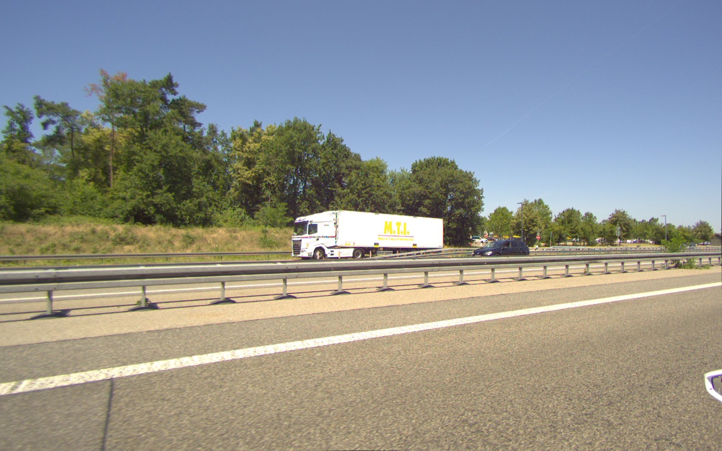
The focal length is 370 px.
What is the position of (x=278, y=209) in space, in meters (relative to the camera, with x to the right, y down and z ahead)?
(-9.87, -2.08, 42.81)

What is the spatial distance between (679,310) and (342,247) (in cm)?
2636

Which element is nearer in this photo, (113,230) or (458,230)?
(113,230)

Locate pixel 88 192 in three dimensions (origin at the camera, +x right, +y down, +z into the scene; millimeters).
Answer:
(-30841, -3823, 41483)

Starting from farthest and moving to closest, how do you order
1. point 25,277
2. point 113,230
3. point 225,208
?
point 225,208, point 113,230, point 25,277

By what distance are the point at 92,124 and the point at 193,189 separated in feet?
80.9

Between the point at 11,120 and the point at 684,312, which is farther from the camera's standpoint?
the point at 11,120

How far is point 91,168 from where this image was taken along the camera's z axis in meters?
53.1

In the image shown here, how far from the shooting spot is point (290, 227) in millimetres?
42050

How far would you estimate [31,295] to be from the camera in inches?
307

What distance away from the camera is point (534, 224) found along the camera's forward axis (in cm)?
7031

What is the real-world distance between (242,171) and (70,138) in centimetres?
2555

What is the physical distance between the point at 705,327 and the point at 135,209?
51.3 metres

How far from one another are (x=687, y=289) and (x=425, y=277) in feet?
22.4

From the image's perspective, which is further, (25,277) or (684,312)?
(684,312)

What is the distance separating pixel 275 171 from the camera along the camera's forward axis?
45.8 meters

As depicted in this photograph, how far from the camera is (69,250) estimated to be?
2658cm

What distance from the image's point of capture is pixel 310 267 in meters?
8.13

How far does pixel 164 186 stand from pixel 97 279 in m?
40.0

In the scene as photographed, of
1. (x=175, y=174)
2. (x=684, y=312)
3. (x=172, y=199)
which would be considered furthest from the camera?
(x=175, y=174)

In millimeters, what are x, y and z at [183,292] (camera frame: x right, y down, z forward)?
(-4056, 1391, 8337)

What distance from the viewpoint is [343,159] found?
55.7m

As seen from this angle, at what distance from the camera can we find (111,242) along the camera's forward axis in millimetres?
29433
